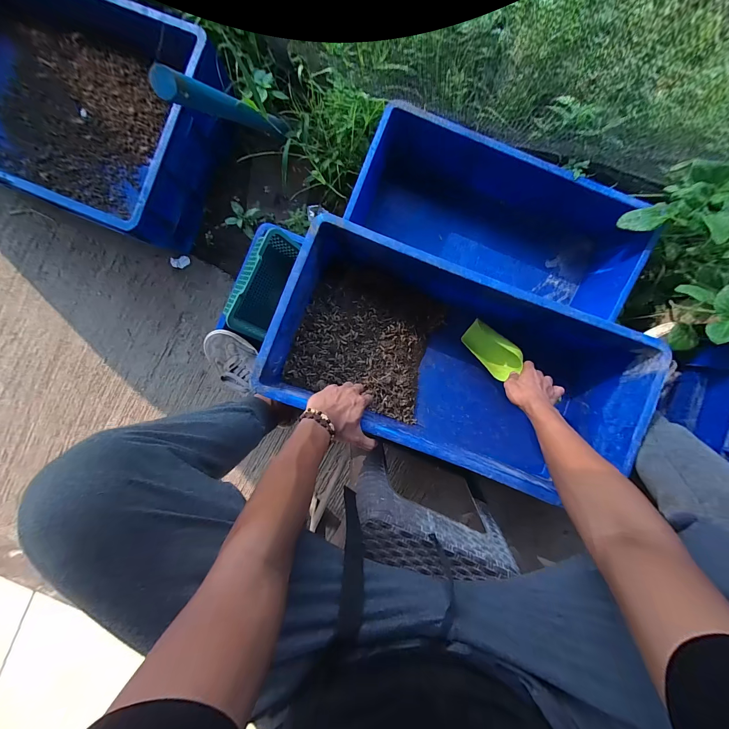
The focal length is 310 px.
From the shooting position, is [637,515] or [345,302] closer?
[637,515]

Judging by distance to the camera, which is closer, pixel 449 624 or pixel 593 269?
pixel 449 624

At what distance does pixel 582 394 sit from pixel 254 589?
0.730 meters

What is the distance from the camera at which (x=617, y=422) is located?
578 millimetres

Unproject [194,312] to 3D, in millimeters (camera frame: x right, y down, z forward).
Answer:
(-507, -155, 918)

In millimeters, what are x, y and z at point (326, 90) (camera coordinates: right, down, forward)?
(-93, -664, 748)

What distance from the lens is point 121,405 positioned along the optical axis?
93.0cm

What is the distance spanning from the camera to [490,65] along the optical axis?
0.726 meters

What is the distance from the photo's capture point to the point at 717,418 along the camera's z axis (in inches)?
23.98

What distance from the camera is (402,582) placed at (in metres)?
0.372

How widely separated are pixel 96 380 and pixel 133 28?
34.72 inches

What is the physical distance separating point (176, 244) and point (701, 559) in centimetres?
117.4

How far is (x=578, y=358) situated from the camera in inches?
25.79

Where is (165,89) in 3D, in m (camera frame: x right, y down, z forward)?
(-0.252, -0.349, 0.391)

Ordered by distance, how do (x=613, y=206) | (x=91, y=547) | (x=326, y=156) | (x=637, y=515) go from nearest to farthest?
(x=91, y=547), (x=637, y=515), (x=613, y=206), (x=326, y=156)

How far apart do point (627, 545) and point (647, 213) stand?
2.345 feet

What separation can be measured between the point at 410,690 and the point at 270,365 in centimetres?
45.3

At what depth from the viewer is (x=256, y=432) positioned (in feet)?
1.675

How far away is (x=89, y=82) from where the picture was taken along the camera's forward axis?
0.765 m

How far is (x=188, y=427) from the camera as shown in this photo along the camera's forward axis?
1.309 feet

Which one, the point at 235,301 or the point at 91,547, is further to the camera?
the point at 235,301

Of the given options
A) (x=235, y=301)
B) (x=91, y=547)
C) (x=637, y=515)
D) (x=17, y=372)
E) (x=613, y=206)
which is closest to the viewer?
(x=91, y=547)

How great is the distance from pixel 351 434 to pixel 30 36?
1.304m
